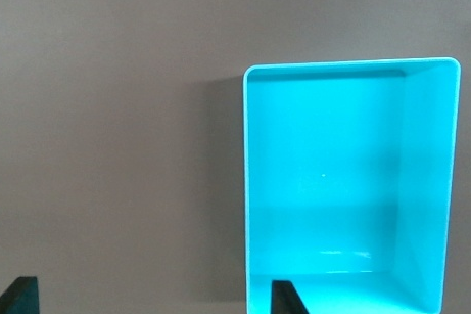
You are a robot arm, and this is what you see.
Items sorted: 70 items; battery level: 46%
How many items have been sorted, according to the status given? According to the status, 70 items have been sorted.
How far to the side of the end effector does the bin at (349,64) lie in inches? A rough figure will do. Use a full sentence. Laterally, the bin at (349,64) lies away from the gripper tips by 8 in to the right.
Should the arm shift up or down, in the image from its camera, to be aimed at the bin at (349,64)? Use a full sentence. For the fingers to point right at the bin at (349,64), the wrist-cam view says move up.
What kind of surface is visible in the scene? A plain grey-brown surface
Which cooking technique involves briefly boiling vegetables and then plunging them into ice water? Blanching
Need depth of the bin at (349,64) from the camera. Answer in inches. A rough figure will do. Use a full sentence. Along the camera's viewing axis, the bin at (349,64) is 17 in out.
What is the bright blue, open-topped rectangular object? An empty bin
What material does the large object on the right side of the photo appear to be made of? It appears to be made of smooth, glossy plastic.
